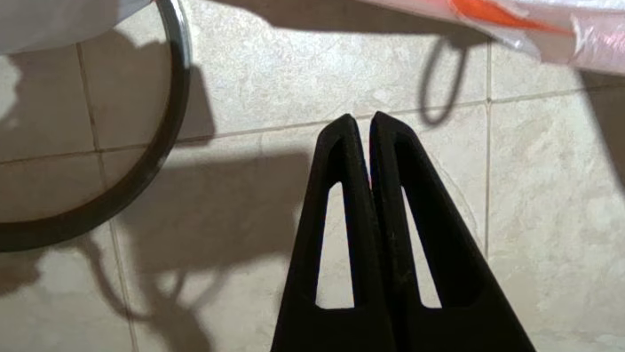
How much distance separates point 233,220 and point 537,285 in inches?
11.79

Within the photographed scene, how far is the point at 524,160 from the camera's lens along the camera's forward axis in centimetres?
50.3

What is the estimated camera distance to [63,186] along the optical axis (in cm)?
41.4

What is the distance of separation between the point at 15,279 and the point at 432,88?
0.35 metres

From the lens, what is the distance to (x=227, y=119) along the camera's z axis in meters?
0.43

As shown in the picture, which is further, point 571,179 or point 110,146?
point 571,179

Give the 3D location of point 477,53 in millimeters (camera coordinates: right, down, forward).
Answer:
(130, -99, 465)

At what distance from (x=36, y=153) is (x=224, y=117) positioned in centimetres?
13.2

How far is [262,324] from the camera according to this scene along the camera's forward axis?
1.602 ft

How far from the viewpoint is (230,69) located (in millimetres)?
421

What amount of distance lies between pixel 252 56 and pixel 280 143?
0.07 metres

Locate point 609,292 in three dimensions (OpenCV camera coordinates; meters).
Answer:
(0.292, 0.115, 0.579)

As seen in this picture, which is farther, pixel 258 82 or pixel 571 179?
pixel 571 179

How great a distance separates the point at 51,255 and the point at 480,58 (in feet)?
1.19

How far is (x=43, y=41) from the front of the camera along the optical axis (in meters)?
0.32

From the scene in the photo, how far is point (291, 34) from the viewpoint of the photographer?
1.391 feet

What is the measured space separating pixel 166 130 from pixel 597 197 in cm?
39.0

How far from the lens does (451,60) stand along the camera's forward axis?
1.510 ft

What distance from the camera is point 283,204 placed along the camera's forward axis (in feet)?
1.50

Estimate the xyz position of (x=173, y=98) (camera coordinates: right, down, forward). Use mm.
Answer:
(-101, -56, 413)

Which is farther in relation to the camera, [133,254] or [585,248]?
[585,248]
